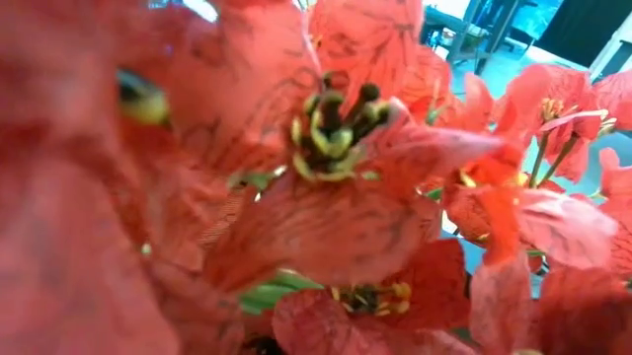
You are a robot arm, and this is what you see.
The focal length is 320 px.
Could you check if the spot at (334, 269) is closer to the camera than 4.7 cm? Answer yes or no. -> no
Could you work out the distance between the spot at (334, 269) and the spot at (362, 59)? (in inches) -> 1.8 in
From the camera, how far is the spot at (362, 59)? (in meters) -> 0.070 m
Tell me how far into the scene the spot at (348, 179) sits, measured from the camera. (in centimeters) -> 6.3 cm
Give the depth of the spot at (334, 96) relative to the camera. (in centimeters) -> 6.2 cm
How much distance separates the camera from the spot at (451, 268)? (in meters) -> 0.076 m
